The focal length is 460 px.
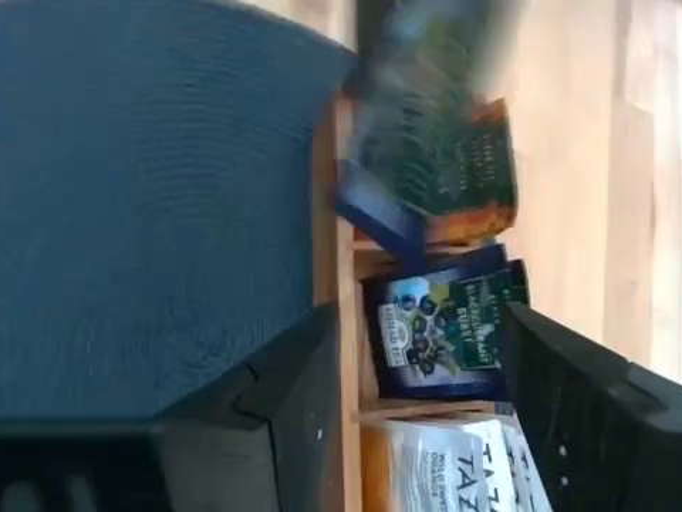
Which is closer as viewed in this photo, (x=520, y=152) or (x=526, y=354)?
(x=526, y=354)

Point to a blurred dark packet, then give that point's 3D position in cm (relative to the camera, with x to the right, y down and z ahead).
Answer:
(424, 142), at (4.2, -5.7, 22.9)

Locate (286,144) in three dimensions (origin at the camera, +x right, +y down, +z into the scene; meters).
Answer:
(-0.031, -0.064, 0.270)

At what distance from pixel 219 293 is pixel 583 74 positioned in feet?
1.07

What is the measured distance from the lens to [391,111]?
0.24 metres

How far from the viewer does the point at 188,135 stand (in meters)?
0.26

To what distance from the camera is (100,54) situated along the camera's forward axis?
249 millimetres

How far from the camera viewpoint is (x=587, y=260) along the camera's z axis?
1.055 ft

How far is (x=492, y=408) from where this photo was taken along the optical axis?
0.21 meters

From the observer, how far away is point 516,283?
0.21 meters

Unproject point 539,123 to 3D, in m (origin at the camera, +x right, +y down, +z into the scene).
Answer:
(0.148, -0.099, 0.332)

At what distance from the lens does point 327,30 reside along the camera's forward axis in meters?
0.29

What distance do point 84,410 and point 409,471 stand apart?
14.9 centimetres

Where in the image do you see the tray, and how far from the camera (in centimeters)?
(336, 286), 23.6 centimeters

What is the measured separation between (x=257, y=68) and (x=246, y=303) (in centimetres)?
13.6

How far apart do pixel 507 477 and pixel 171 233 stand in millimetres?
195

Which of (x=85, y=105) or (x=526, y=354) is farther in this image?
(x=85, y=105)

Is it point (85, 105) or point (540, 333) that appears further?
point (85, 105)

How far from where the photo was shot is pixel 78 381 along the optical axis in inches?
8.60
